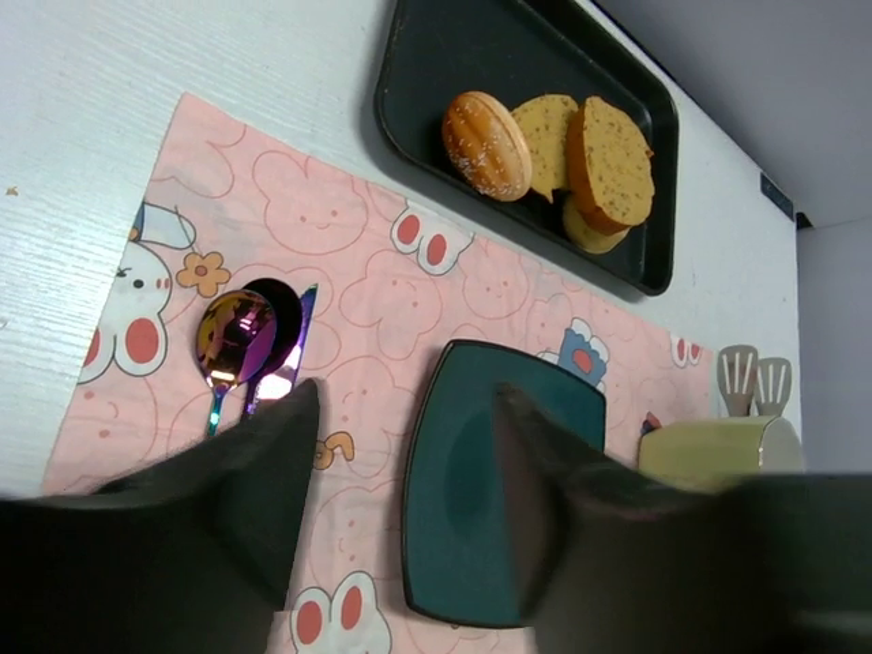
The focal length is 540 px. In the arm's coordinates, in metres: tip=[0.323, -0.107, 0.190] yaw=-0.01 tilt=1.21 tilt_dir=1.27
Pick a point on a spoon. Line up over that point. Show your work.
Spoon: pixel (237, 326)
Going straight down, the gripper lands at: (220, 420)
Error right in the image: about -0.001 m
Error up in the image: about 0.048 m
Image right, in the arm's axes = (cos(yaw), sin(yaw)) = (cos(-0.01), sin(-0.01)) = (1.000, -0.010)
Image up, in the arm's axes = (-sin(yaw), cos(yaw)) = (0.010, 1.000)
Move = error right * image right + error up * image up = -0.001 * (1.000, -0.010) + 0.048 * (0.010, 1.000) = (-0.001, 0.048) m
Goal = tip + move = (0.323, -0.107) + (-0.001, 0.048) = (0.322, -0.059) m
Distance to move = sqrt((-0.001)^2 + 0.048^2) = 0.048 m
Lined up before moving (within 0.02 m)? 0.048 >= 0.02, so no
